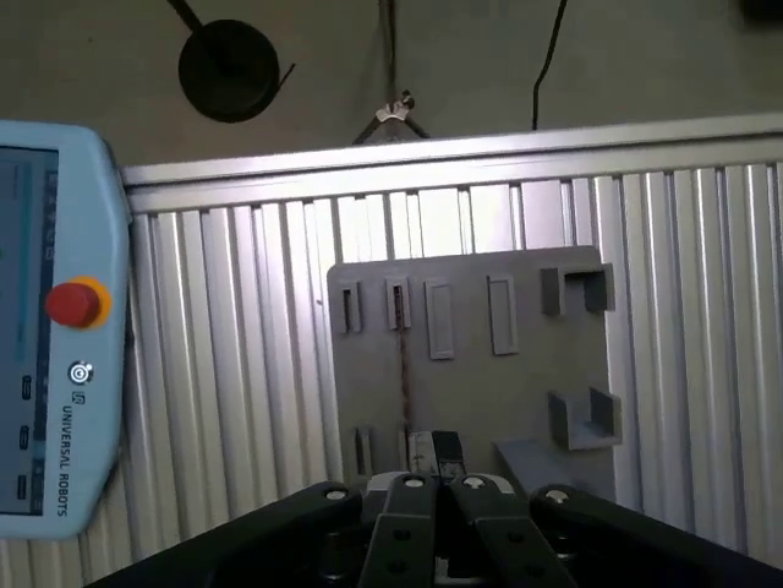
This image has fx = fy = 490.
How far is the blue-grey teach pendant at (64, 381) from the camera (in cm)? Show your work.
Real span ~ 29.0 cm
Endpoints: (64, 125), (64, 538)
Span in the image = 538 - 125 = 413 px
Distance from the camera = focal length * real span / span in the image = 490 * 29.0 / 413 = 34.4 cm
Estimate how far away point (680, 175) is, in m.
0.368
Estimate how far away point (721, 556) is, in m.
0.086
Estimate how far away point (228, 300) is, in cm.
36.9
